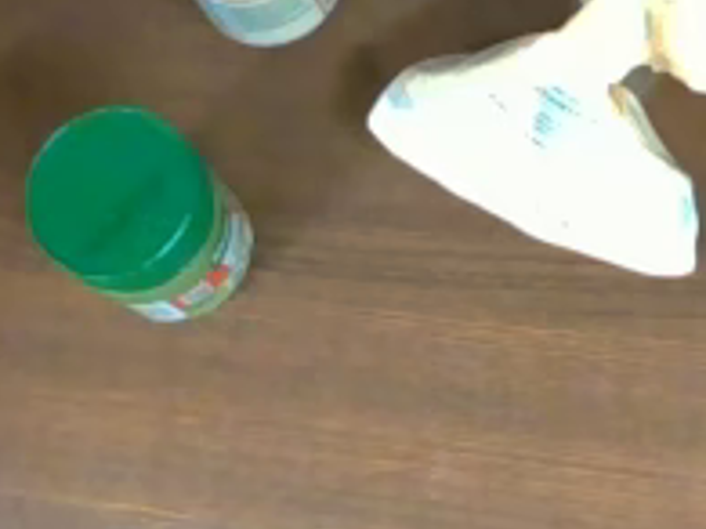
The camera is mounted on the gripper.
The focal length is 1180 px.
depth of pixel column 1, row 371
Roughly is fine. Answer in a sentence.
The camera is 520 mm from pixel column 1, row 371.

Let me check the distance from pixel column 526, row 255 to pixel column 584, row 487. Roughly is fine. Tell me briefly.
roughly 98 mm

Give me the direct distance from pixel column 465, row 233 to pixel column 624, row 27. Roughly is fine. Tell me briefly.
approx 110 mm

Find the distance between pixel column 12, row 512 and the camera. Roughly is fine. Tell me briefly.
504 mm.

